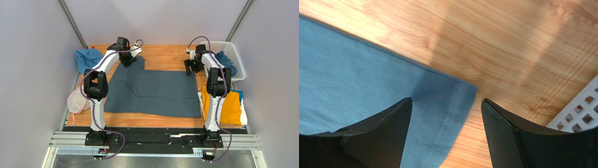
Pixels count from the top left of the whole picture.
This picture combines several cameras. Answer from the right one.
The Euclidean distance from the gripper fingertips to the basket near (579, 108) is 11.5 cm.
